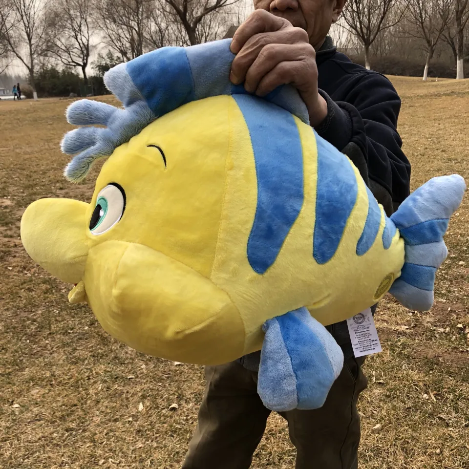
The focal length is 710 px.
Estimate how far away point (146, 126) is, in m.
0.763
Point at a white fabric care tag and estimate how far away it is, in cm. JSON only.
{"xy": [363, 334], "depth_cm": 96.3}
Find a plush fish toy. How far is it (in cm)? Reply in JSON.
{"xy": [229, 224], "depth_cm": 69.6}
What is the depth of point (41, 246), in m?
0.782
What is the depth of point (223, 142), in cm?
71.7
